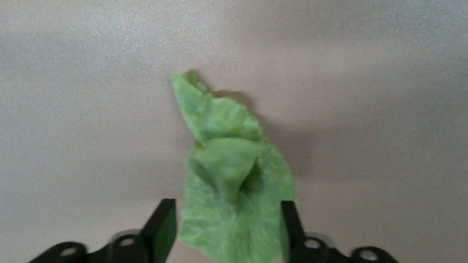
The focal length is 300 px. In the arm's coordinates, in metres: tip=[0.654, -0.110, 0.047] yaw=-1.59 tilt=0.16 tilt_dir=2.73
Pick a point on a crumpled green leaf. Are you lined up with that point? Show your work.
Crumpled green leaf: pixel (229, 192)
Going straight down, the gripper lands at: (231, 203)
Gap right in the image: about -0.001 m
Gap up in the image: about 0.008 m
Image right, in the arm's axes = (cos(yaw), sin(yaw)) = (cos(-1.59), sin(-1.59)) = (-0.019, -1.000)
Image up, in the arm's axes = (-sin(yaw), cos(yaw)) = (1.000, -0.019)
Move = gap right * image right + gap up * image up = -0.001 * (-0.019, -1.000) + 0.008 * (1.000, -0.019) = (0.008, 0.001) m
New position = tip + move = (0.654, -0.110) + (0.008, 0.001) = (0.662, -0.109) m
Distance to move = sqrt(0.008^2 + 0.001^2) = 0.008 m
Lined up (within 0.02 m)? 0.008 < 0.02, so yes
